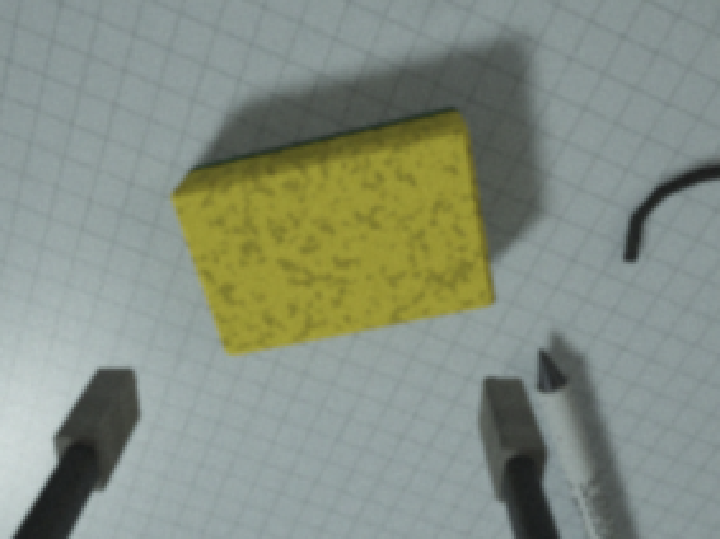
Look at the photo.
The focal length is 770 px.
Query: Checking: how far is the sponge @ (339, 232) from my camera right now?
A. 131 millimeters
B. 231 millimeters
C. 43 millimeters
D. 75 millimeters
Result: B.
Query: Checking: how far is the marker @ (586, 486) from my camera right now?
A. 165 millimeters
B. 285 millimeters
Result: B.
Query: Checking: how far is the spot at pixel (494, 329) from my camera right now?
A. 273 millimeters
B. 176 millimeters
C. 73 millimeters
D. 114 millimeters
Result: A.
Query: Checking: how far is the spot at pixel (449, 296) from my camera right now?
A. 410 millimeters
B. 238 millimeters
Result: B.
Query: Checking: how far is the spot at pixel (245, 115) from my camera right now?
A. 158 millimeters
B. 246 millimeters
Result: B.
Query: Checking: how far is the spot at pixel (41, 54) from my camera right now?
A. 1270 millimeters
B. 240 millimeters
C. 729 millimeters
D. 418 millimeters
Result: B.
